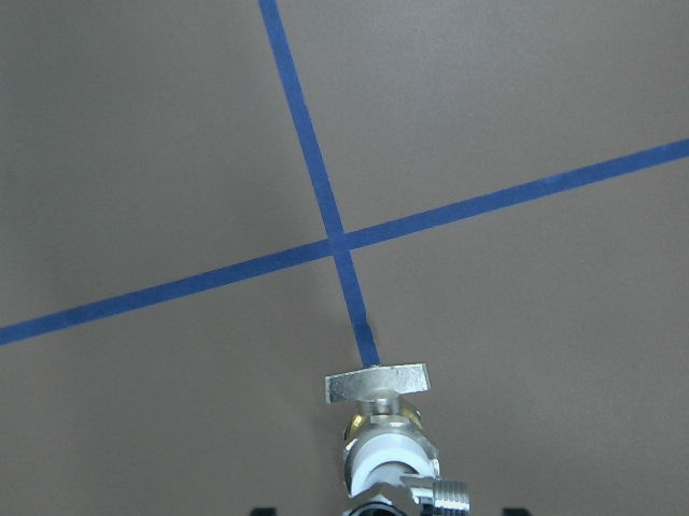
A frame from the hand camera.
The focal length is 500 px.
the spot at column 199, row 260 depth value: 29.0 cm
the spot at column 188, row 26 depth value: 29.3 cm
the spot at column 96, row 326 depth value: 29.1 cm
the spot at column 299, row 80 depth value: 29.1 cm
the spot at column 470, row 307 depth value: 28.3 cm
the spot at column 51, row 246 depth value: 29.3 cm
